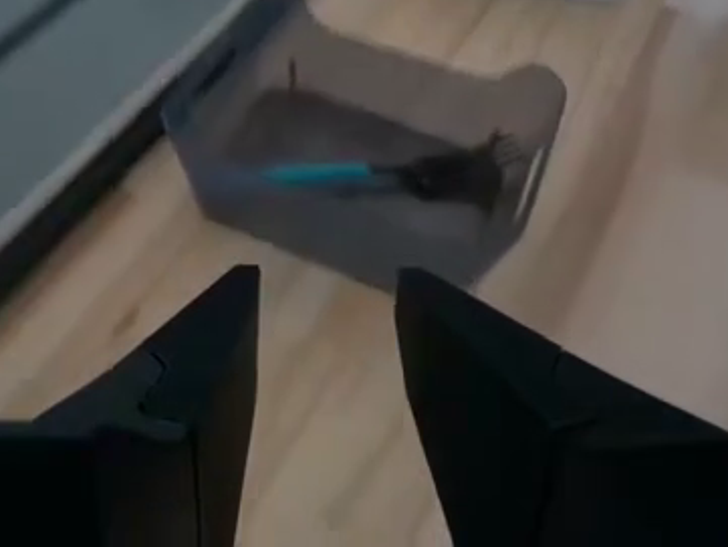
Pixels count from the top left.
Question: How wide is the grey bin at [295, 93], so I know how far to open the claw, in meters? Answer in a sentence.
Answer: The real-world width of the grey bin at [295, 93] is close to 0.143 m.

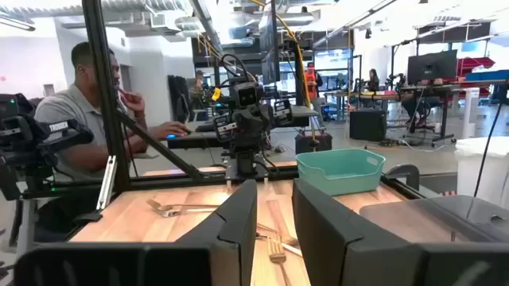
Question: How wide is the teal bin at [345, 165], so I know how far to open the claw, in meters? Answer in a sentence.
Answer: The real-world width of the teal bin at [345, 165] is close to 0.198 m.

